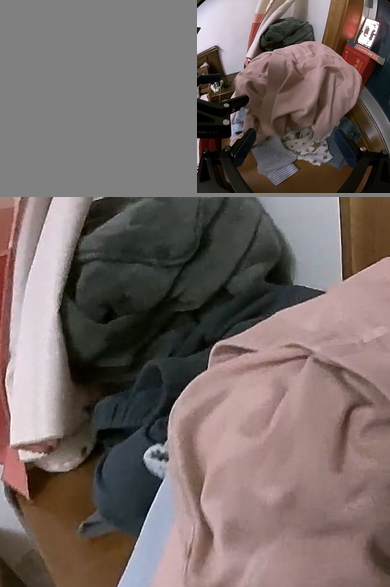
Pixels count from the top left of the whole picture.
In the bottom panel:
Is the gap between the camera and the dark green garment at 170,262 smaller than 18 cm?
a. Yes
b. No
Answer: b. No
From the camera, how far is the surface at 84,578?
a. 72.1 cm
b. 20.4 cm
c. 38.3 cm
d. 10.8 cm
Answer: c. 38.3 cm
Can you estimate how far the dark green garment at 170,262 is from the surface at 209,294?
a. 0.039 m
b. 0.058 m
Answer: b. 0.058 m
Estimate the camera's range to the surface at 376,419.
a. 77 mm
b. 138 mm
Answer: b. 138 mm
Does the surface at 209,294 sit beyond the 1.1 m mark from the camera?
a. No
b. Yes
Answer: a. No
